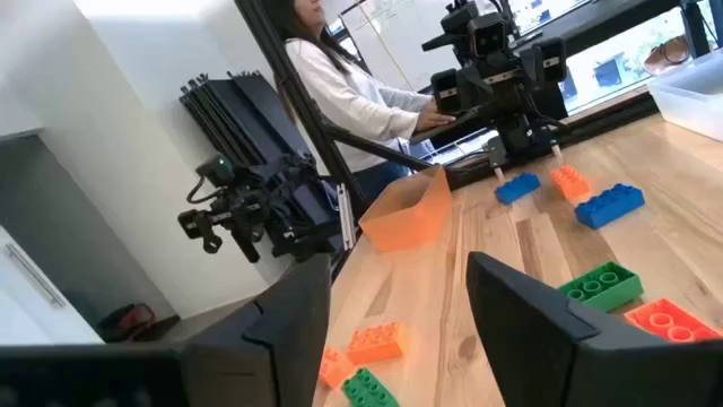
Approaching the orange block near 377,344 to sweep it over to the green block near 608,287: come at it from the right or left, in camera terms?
Left
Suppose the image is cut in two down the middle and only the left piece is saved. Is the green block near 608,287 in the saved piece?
No
